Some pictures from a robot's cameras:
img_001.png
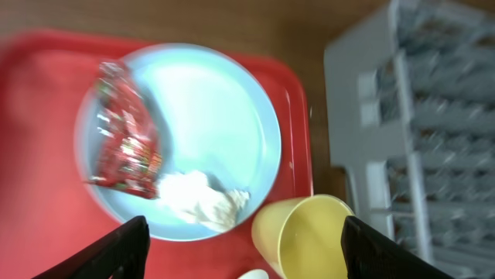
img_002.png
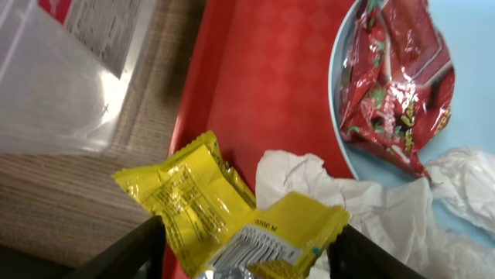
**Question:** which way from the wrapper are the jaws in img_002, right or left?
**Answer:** left

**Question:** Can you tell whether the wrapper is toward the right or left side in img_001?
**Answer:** left

